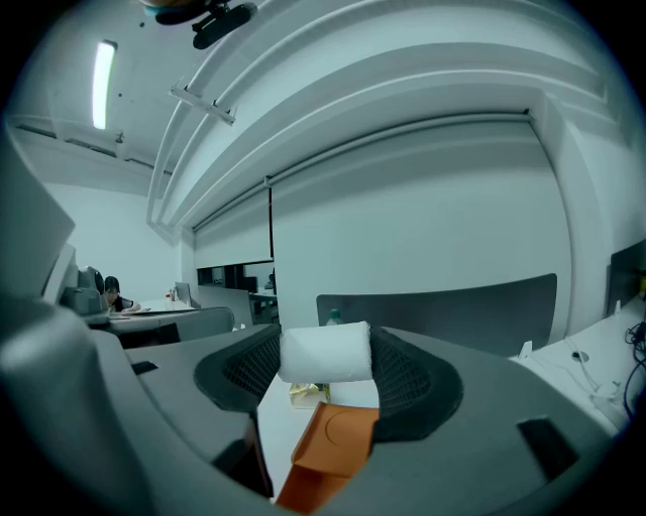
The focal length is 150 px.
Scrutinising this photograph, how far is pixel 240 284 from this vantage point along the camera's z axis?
5.477ft

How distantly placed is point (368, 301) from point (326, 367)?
1.345ft

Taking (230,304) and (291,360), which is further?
(230,304)

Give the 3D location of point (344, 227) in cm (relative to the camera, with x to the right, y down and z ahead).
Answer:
(11.6, -13.9, 81.1)

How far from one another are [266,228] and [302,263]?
17.37 inches

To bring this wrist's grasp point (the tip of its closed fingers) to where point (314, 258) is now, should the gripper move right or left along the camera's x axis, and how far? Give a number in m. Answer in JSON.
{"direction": "left", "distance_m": 0.044}

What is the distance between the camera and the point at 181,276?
181.9 cm

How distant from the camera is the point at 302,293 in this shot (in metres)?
0.94

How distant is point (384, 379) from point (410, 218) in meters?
0.72

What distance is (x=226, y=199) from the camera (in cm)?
136.1

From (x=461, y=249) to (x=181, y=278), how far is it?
3054 mm

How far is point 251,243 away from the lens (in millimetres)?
1230

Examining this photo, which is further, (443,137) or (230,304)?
(230,304)

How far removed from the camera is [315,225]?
2.960ft

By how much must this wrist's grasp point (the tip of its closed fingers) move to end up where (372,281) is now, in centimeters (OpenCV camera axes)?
(25.3, 8.8, 62.3)

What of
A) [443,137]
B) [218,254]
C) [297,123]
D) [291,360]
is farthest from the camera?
[218,254]

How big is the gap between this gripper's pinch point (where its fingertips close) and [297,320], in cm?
95.3

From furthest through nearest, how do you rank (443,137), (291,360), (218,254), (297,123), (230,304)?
(218,254)
(230,304)
(297,123)
(443,137)
(291,360)

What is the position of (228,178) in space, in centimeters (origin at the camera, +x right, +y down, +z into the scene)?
(-78.5, -61.9, 108.7)

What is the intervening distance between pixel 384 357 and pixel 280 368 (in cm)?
6.7

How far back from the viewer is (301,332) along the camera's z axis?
95 millimetres

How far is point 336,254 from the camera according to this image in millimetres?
832

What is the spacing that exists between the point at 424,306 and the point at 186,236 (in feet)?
9.60

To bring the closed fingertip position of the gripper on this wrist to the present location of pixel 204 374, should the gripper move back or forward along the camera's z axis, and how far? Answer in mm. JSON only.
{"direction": "back", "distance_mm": 70}

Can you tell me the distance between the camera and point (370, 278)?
2.414 ft

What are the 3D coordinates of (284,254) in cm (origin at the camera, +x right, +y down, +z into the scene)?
(-26.4, 0.9, 102.2)
